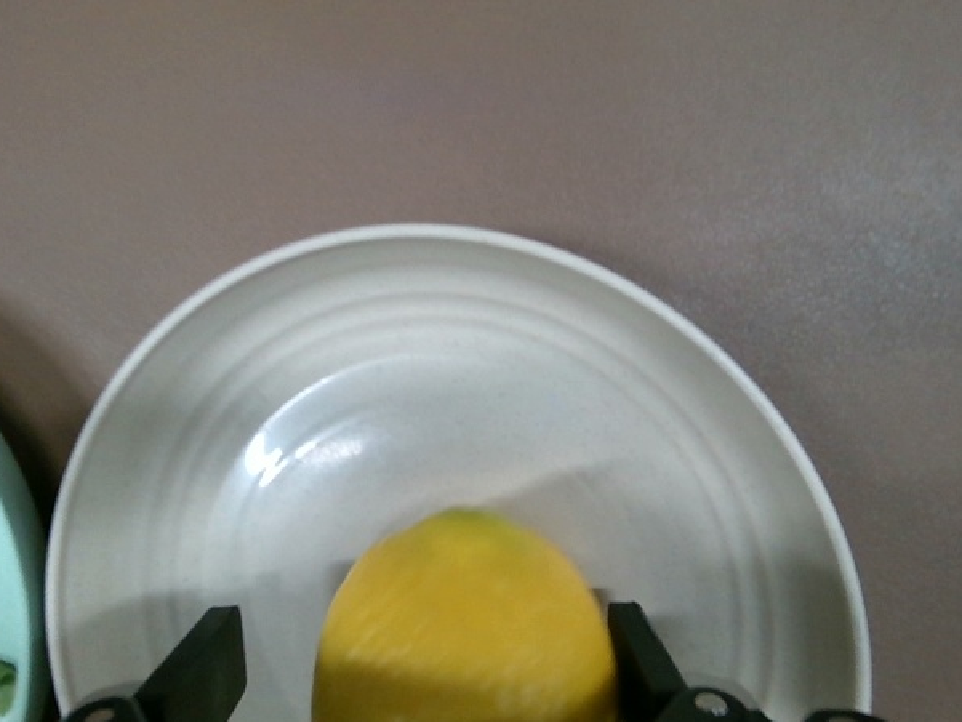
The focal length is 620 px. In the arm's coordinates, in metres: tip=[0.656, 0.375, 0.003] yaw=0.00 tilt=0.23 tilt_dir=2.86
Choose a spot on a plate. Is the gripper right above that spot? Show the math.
Plate: at (434, 367)
Going straight down, the gripper lands at: (427, 612)
Gap right in the image ≈ 0.002 m
Gap up in the image ≈ 0.065 m
Image right, in the arm's axes = (cos(yaw), sin(yaw)) = (cos(0.00), sin(0.00)) = (1.000, 0.000)
Image up, in the arm's axes = (-sin(yaw), cos(yaw)) = (0.000, 1.000)
Move = gap right × image right + gap up × image up = 0.002 × (1.000, 0.000) + 0.065 × (0.000, 1.000) = (0.002, 0.065) m
Goal = tip + move = (0.656, 0.375) + (0.002, 0.065) = (0.658, 0.440) m
Length of the move = √(0.002² + 0.065²) = 0.065 m
Lined up (within 0.02 m)? 0.065 ≥ 0.02, so no
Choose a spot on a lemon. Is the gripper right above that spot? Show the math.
Lemon: at (464, 641)
Going straight down, the gripper lands at: (427, 612)
Gap right in the image ≈ 0.018 m
Gap up in the image ≈ 0.011 m (measured in the arm's xy plane; from this camera angle, the point appears below the landing spot)
Image right, in the arm's axes = (cos(yaw), sin(yaw)) = (cos(0.00), sin(0.00)) = (1.000, 0.000)
Image up, in the arm's axes = (-sin(yaw), cos(yaw)) = (0.000, 1.000)
Move = gap right × image right + gap up × image up = 0.018 × (1.000, 0.000) + 0.011 × (0.000, 1.000) = (0.018, 0.011) m
Goal = tip + move = (0.656, 0.375) + (0.018, 0.011) = (0.674, 0.386) m
Length of the move = √(0.018² + 0.011²) = 0.021 m
Lined up (within 0.02 m)? 0.021 ≥ 0.02, so no
